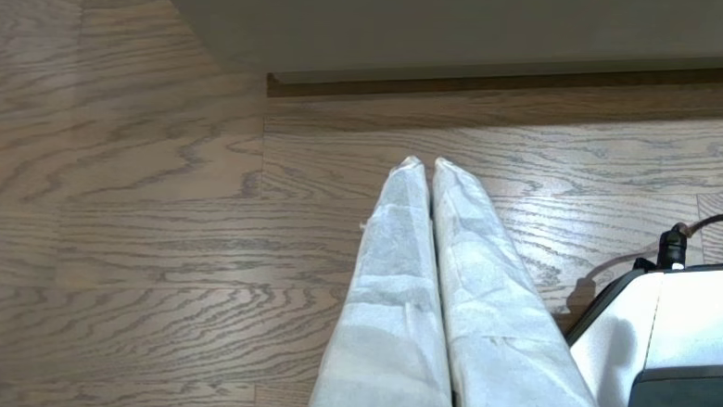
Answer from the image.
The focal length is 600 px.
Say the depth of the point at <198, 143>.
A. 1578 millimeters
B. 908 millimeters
B.
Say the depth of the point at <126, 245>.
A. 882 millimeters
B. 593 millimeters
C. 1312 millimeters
A.
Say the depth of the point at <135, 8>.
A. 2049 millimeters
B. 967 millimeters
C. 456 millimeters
B.
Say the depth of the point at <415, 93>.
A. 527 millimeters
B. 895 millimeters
B.
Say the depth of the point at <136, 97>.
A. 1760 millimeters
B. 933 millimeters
B.
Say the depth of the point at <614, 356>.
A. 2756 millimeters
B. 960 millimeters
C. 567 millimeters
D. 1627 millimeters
C.
